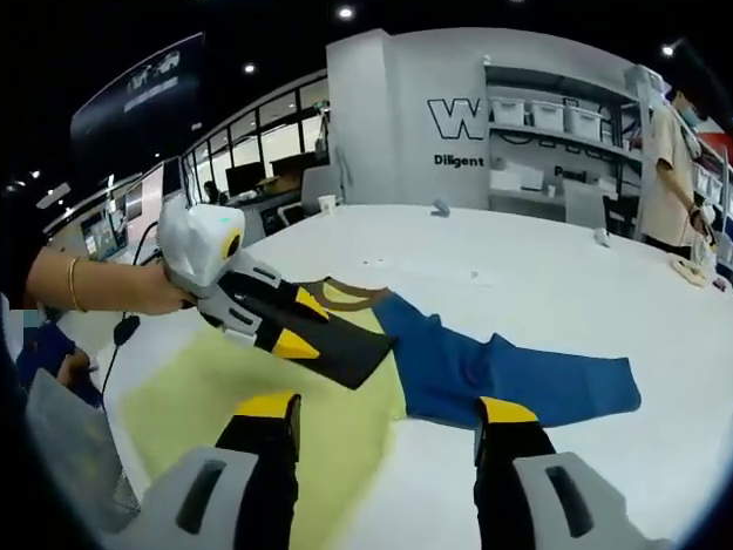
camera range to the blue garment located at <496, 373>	0.234m.
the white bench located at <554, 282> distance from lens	0.390m.
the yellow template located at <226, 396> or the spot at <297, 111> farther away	The spot at <297, 111>.
